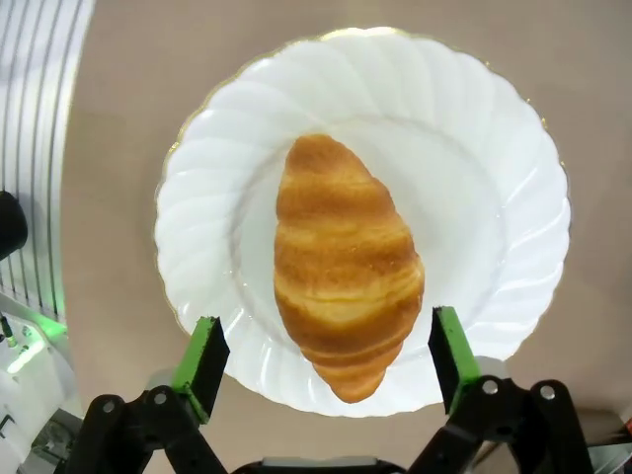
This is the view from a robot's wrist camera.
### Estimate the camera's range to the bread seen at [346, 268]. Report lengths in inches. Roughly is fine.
The bread seen at [346, 268] sits about 5 in away.

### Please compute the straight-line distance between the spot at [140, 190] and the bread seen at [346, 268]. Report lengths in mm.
119 mm or so.

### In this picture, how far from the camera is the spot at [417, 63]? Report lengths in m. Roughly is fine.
0.13 m or so.

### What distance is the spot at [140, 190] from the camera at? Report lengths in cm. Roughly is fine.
I'd estimate 18 cm.

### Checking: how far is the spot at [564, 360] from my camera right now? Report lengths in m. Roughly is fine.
Close to 0.21 m.

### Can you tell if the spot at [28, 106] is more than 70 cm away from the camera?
No

